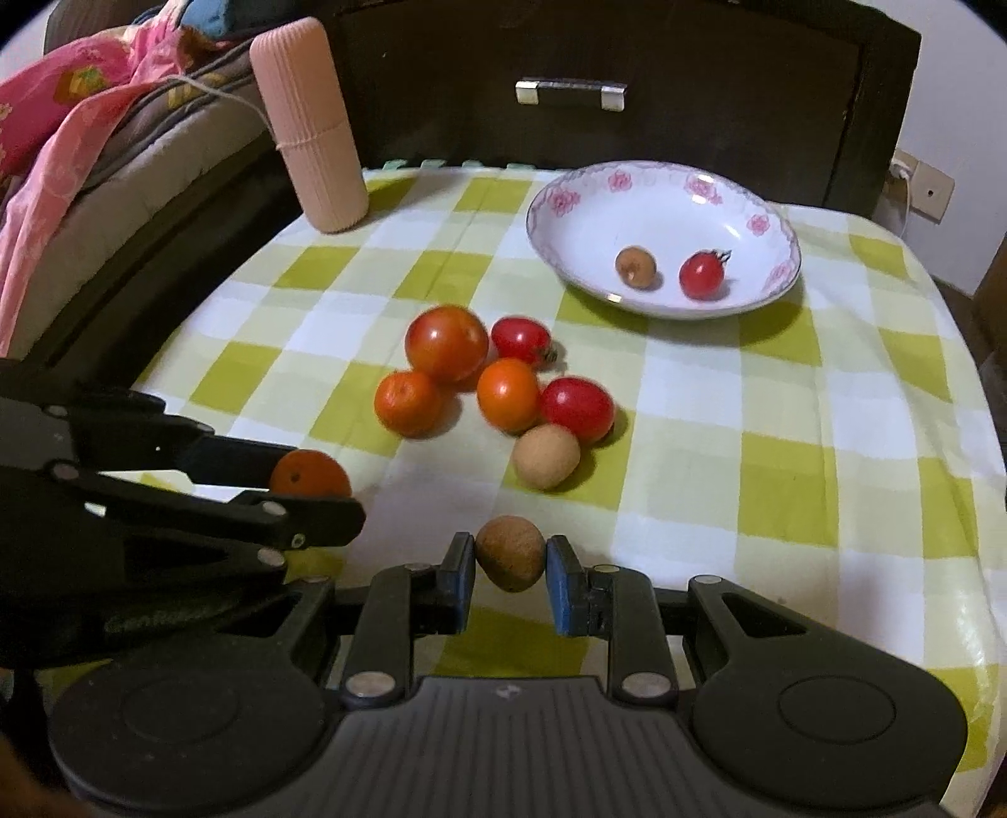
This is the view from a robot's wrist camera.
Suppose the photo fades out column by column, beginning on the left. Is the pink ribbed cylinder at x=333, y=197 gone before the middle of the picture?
Yes

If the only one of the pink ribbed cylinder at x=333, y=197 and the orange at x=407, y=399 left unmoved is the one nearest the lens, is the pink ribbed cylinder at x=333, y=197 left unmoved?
No

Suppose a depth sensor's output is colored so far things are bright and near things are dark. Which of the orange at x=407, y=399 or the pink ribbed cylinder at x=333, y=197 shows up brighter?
The pink ribbed cylinder

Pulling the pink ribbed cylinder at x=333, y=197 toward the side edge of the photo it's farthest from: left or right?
Right

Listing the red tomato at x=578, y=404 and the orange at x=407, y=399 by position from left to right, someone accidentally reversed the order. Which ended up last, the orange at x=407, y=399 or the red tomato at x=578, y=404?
The orange

